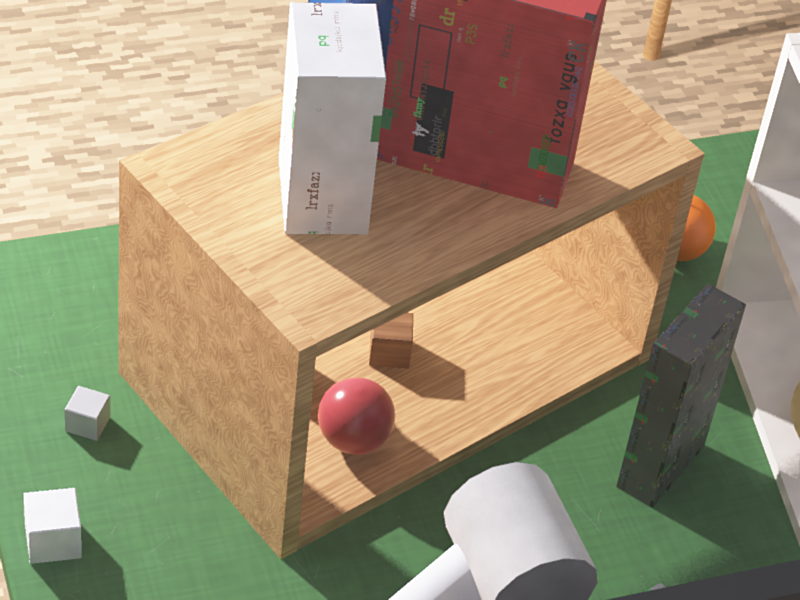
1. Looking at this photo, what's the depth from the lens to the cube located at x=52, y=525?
About 180 cm
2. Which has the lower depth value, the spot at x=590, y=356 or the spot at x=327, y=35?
The spot at x=327, y=35
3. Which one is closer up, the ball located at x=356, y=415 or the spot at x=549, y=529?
The spot at x=549, y=529
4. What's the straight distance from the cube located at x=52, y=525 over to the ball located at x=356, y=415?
About 27 cm
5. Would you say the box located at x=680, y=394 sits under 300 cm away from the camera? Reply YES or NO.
YES
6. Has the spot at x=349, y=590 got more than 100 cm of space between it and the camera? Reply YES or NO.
YES
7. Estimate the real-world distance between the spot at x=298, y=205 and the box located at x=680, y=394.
About 36 cm
